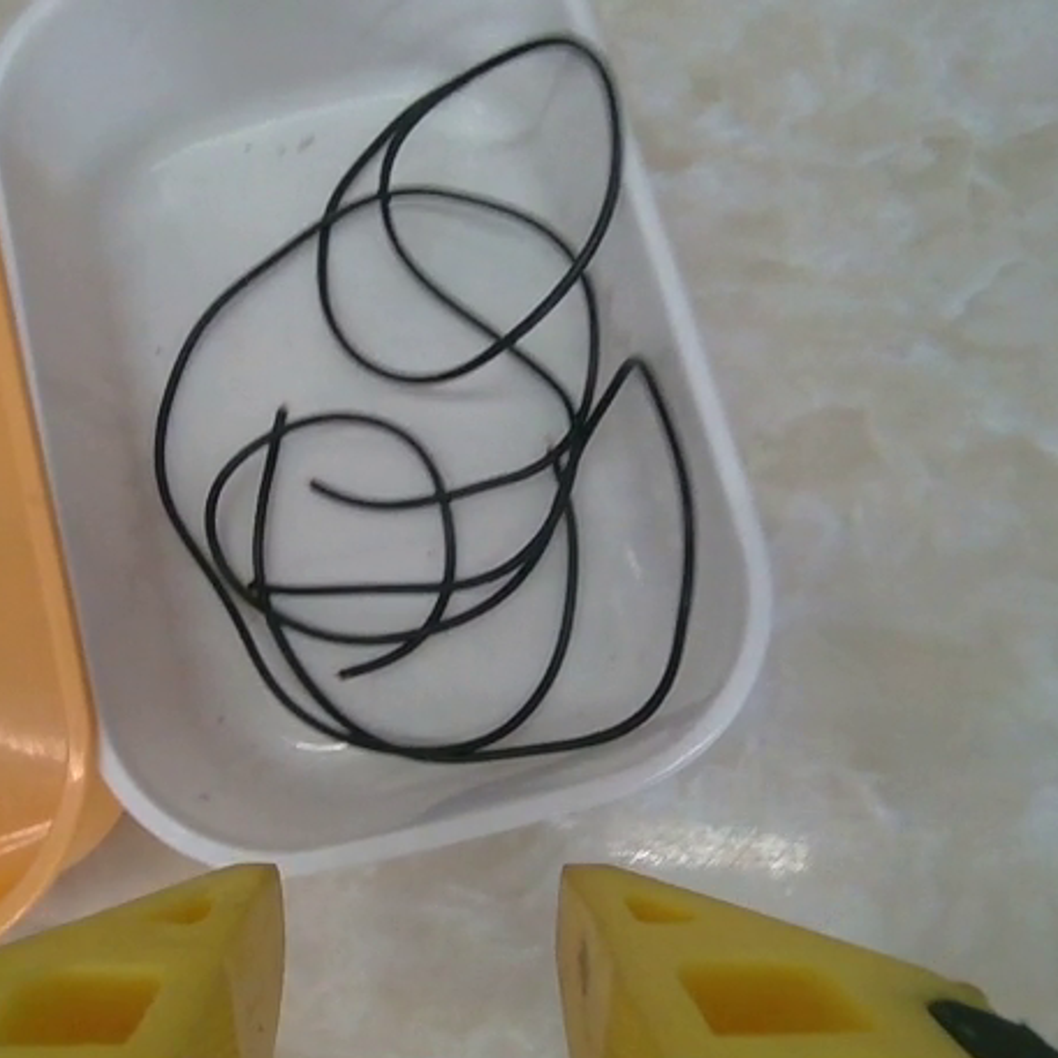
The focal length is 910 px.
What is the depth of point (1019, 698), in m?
0.261
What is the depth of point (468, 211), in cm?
29.0
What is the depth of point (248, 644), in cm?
26.3
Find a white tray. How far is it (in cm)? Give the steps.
Position in the image: (716, 533)
Opposite edges: (46, 463), (695, 333)
Apparent size = √((695 - 46)² + (463 - 333)²) = 662 px
Real size ≈ 15.9 cm
Distance = focal length × real size / apparent size = 910 × 15.9 / 662 = 21.9 cm
